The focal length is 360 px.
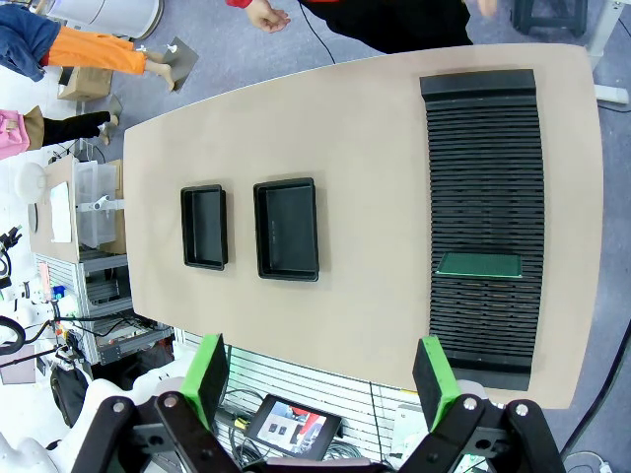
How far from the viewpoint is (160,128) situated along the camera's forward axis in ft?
2.863

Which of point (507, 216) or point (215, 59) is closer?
point (507, 216)

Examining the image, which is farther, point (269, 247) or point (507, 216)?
point (269, 247)

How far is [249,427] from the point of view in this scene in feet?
2.910

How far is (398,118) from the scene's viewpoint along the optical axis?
0.555 meters

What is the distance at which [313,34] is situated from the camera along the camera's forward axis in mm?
1530

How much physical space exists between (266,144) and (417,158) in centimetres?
31.2

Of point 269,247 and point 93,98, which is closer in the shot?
point 269,247

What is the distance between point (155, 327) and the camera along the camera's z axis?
2.241m

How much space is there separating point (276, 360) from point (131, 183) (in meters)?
0.684

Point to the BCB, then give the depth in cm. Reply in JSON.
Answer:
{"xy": [480, 265], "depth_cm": 47.2}

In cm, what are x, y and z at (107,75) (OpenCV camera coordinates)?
(-189.3, -156.0, 255.3)

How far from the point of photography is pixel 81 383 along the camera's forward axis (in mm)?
1627

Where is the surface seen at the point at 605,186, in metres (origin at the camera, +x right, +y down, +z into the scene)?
(1.119, -0.230, 1.014)

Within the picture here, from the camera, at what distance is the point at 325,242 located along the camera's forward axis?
2.150 feet

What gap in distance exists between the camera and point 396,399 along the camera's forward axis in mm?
757

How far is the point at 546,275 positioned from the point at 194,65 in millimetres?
2237

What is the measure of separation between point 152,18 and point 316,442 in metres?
2.933
